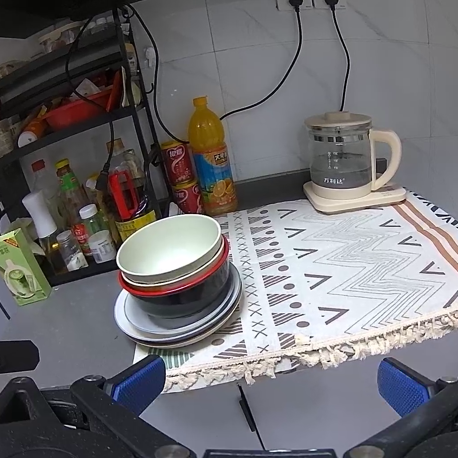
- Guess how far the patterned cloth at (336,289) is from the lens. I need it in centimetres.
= 52.5
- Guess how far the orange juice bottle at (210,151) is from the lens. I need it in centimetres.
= 69.4
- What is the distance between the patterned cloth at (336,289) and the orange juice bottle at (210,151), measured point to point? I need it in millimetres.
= 421
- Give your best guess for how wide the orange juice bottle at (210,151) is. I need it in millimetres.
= 78
